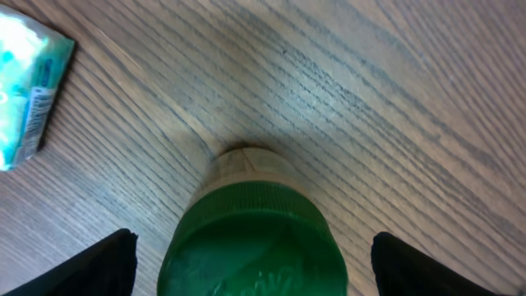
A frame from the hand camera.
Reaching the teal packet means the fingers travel 4.1 inches to the left, 2.4 inches up and 2.3 inches forward.
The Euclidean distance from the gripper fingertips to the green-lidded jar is 0.5 inches.
